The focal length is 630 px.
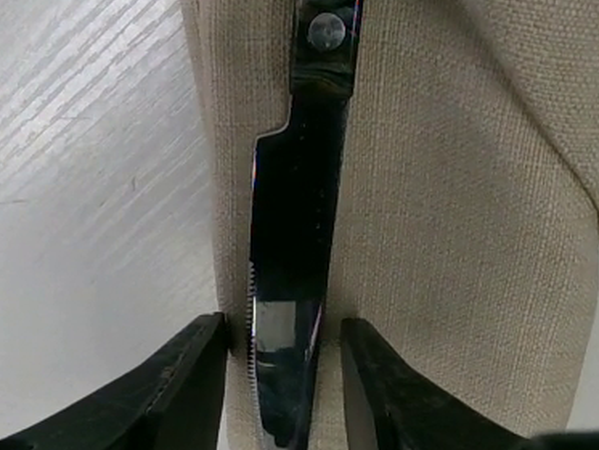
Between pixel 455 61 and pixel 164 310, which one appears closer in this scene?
pixel 455 61

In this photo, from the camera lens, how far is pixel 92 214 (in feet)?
0.508

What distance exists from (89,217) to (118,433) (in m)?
0.087

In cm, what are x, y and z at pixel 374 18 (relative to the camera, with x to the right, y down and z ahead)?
(1.4, -3.8, 11.8)

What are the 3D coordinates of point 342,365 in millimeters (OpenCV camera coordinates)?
(10, 31, 139)

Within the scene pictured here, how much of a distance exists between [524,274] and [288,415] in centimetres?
5.8

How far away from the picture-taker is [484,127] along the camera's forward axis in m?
0.122

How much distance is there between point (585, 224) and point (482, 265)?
0.022 meters

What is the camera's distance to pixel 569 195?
12.4cm

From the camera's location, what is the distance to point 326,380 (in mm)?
152

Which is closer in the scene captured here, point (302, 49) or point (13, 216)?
point (302, 49)

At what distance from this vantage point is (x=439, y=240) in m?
0.137

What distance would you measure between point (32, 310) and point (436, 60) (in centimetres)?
12.2

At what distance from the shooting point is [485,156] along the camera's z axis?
0.124 meters

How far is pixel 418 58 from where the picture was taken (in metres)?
0.120

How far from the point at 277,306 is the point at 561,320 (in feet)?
0.210

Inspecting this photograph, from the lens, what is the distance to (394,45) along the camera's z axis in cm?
12.0

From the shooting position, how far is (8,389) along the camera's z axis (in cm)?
18.3

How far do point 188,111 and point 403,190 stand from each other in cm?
5.1

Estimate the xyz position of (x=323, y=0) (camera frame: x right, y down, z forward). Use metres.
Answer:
(0.004, -0.038, 0.107)

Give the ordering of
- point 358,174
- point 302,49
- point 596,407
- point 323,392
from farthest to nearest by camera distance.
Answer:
1. point 596,407
2. point 323,392
3. point 358,174
4. point 302,49

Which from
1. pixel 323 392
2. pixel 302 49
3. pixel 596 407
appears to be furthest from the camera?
pixel 596 407

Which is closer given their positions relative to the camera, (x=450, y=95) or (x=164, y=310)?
(x=450, y=95)
